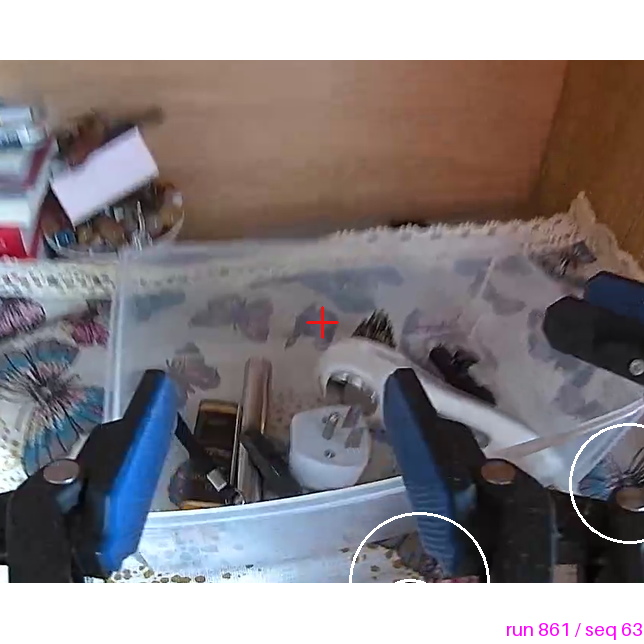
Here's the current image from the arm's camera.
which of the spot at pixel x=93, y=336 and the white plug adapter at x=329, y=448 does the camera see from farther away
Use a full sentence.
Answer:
Of the two, the spot at pixel x=93, y=336 and the white plug adapter at x=329, y=448, the farther is the spot at pixel x=93, y=336.
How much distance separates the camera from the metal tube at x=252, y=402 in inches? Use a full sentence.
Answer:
Relative to the camera, the metal tube at x=252, y=402 sits at a depth of 10.1 in.
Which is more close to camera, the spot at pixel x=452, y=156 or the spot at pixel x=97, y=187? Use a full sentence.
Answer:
Measured from the camera, the closer of the spot at pixel x=452, y=156 and the spot at pixel x=97, y=187 is the spot at pixel x=97, y=187.
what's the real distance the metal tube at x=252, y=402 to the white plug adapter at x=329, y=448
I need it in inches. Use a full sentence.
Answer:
Between the metal tube at x=252, y=402 and the white plug adapter at x=329, y=448, the distance is 2.2 in.
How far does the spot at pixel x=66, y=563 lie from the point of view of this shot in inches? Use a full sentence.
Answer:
The photo places the spot at pixel x=66, y=563 at a depth of 2.2 in.
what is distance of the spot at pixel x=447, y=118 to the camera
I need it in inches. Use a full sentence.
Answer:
From the viewpoint of this photo, the spot at pixel x=447, y=118 is 16.7 in away.
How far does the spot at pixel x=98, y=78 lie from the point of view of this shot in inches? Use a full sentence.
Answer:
The spot at pixel x=98, y=78 lies at roughly 11.6 in from the camera.
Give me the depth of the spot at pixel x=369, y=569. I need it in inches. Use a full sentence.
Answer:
Measured from the camera, the spot at pixel x=369, y=569 is 8.1 in away.
